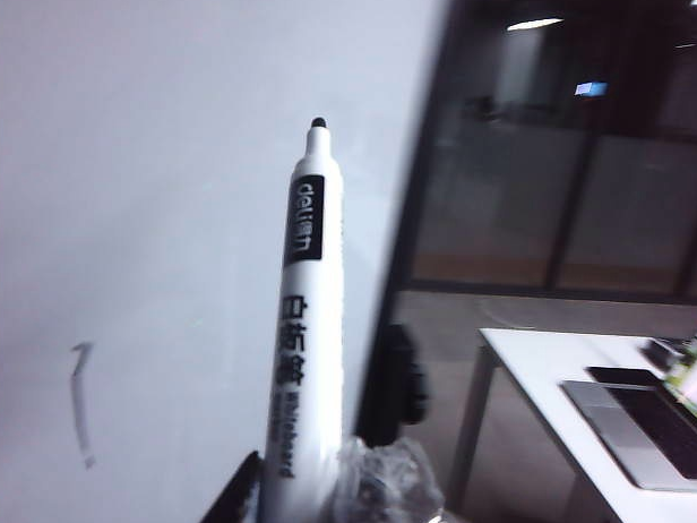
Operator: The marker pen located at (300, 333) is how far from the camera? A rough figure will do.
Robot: 0.1 m
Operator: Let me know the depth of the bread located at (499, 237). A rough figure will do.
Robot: not in the image
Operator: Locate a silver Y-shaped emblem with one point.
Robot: can't see any silver Y-shaped emblem
